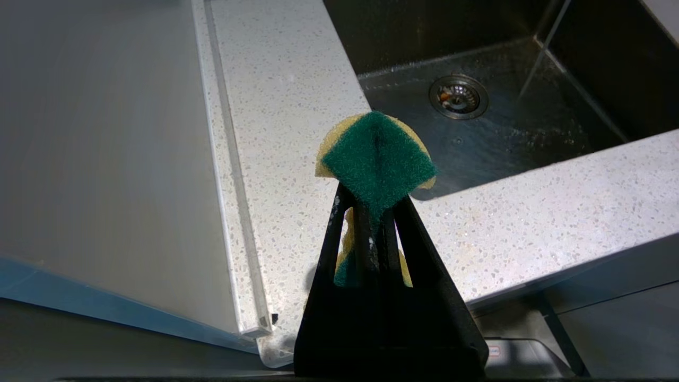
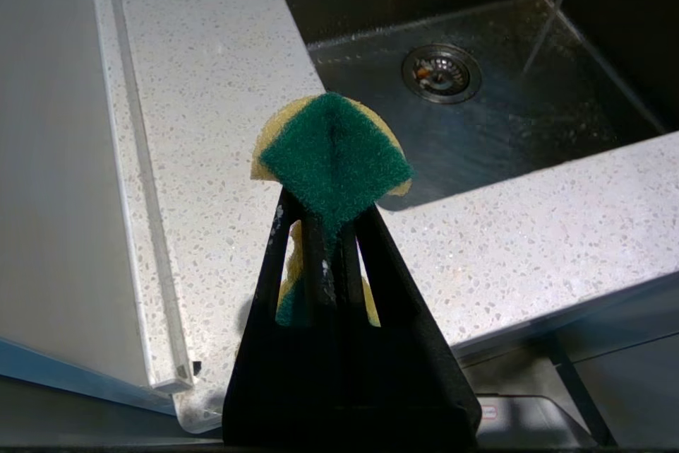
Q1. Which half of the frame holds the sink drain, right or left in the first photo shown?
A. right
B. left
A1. A

